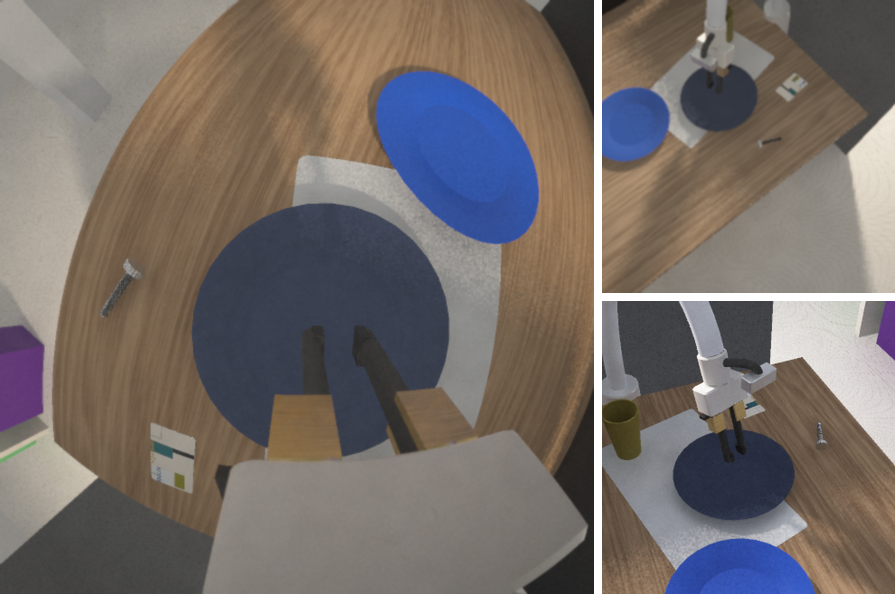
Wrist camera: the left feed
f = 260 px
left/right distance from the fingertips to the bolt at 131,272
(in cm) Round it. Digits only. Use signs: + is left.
18
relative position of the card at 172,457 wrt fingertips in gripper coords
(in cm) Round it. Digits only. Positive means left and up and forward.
(16, -16, 2)
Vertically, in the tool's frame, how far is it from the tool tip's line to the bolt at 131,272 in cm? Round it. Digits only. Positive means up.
4
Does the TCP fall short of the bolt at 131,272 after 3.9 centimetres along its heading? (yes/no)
Yes.
